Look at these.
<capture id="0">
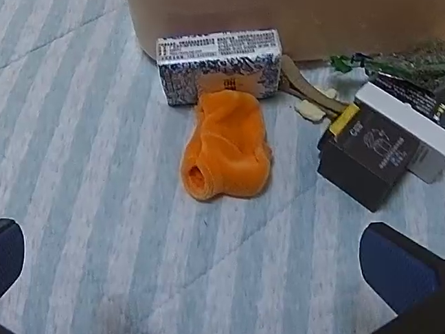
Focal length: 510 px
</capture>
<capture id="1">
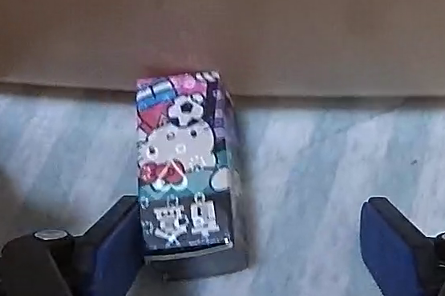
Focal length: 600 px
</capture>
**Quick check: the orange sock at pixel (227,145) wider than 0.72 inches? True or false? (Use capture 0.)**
True

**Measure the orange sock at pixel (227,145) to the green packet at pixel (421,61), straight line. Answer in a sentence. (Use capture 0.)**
My estimate is 4.7 inches.

